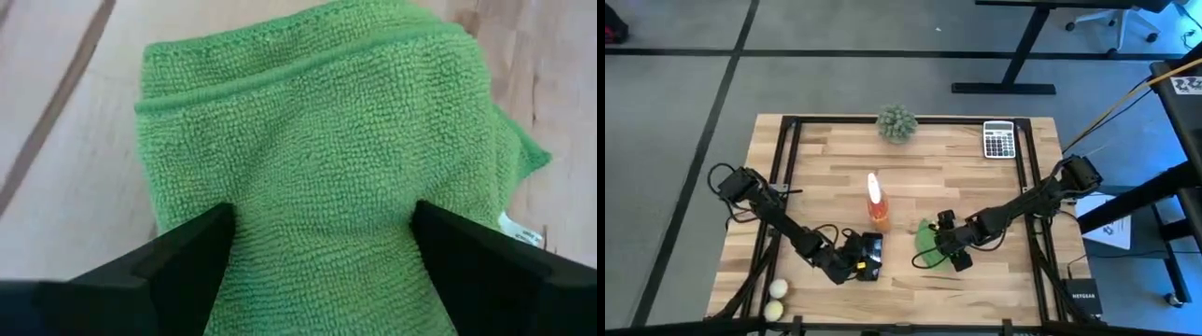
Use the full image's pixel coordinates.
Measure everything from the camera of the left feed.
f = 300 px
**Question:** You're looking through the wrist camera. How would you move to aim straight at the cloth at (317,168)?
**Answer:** 0.5 cm to the left, 2.2 cm up

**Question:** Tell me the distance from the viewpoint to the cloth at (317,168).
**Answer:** 9.6 cm

